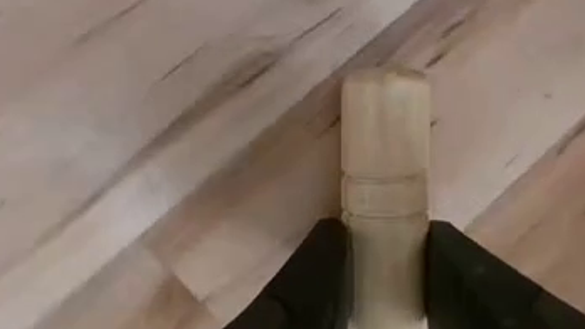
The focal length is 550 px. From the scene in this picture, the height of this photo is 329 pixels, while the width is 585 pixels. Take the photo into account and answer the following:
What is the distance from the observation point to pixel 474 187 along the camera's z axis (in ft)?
0.34

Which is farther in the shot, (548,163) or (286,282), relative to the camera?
(548,163)

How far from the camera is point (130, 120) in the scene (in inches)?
3.79

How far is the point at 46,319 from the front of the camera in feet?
0.32

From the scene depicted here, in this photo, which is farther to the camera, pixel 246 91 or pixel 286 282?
pixel 246 91

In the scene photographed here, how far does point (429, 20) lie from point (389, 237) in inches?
1.62

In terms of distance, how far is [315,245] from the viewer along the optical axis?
0.09m

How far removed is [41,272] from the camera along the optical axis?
9.7 centimetres

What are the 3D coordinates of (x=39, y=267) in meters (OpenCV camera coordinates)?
(-0.043, 0.018, 0.097)

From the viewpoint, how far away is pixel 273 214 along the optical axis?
101 mm

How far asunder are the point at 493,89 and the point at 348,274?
45mm

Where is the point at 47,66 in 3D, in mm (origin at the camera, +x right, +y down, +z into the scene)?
(-41, -17, 94)

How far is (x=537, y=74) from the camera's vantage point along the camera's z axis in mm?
103

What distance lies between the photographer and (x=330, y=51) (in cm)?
9.8

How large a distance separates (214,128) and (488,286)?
0.174ft

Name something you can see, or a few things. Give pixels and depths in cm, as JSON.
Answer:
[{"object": "wooden handle", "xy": [384, 182], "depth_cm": 9.6}]
